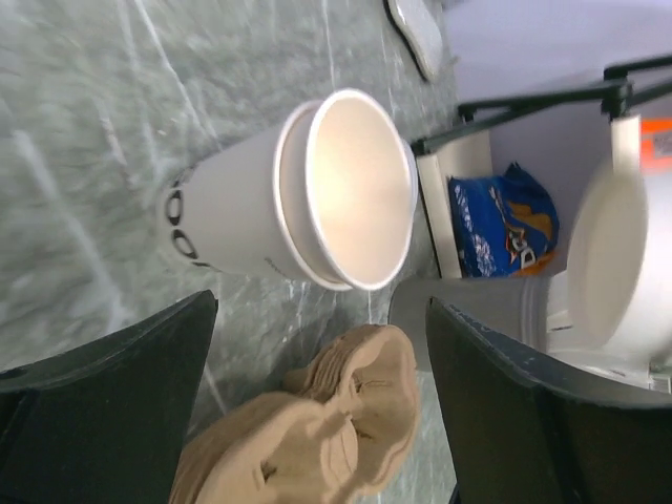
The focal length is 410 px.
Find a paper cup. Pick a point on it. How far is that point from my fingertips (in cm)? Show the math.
Where the fingertips would meet: at (318, 303), depth ≈ 14.9 cm
Paper cup: at (347, 186), depth ≈ 19.4 cm
Forward = object depth - fingertip depth = 19.4 - 14.9 = 4.5 cm
Right of the fingertips ≈ 1.2 cm
Down from the fingertips ≈ -5.0 cm
Total distance = √(forward² + right² + down²) = √(4.5² + 1.2² + (-5.0)²) = 6.8 cm
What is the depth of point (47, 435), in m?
0.06
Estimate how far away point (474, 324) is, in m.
0.11
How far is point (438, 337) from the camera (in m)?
0.13
